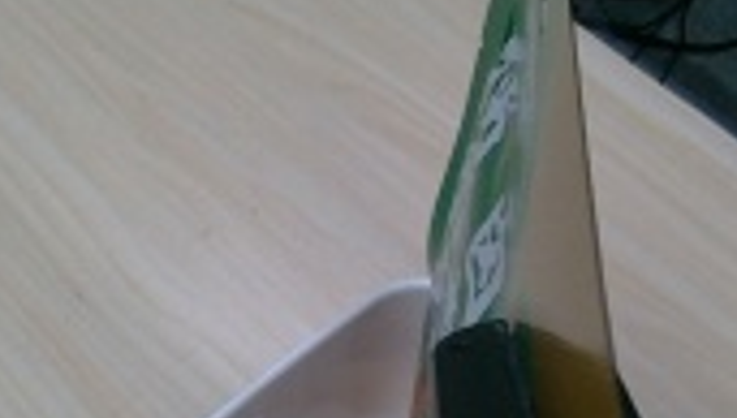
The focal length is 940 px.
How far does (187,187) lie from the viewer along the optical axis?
0.383 meters

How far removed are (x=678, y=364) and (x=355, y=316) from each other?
0.160 metres

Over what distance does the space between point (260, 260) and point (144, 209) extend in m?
0.051

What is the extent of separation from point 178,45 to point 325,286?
0.459 ft

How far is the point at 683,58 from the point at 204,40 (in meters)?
1.143

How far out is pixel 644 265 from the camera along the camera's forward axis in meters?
0.373

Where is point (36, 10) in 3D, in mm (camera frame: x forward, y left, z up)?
(435, 146, 86)

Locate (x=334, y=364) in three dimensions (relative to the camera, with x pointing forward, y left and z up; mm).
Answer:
(253, 9, -42)

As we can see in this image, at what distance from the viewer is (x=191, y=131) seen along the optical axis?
1.311 ft

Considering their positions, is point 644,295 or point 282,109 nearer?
point 644,295

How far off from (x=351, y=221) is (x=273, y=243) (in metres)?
0.032

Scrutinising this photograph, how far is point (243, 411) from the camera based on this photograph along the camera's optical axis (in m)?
0.231

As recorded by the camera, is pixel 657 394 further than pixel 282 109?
No

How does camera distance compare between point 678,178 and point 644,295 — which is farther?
point 678,178

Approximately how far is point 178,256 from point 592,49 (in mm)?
215

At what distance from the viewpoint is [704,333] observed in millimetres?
354

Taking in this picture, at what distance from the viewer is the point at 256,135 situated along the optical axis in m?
0.401

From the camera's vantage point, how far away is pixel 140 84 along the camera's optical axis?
1.358 ft

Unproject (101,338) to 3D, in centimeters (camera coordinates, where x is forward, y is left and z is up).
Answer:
(34.0, 9.6, -4.7)

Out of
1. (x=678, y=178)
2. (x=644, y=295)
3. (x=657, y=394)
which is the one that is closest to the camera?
(x=657, y=394)

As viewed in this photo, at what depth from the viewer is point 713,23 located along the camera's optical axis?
4.812 feet

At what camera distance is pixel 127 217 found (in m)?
0.372

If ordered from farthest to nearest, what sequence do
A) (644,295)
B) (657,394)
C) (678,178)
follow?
(678,178), (644,295), (657,394)
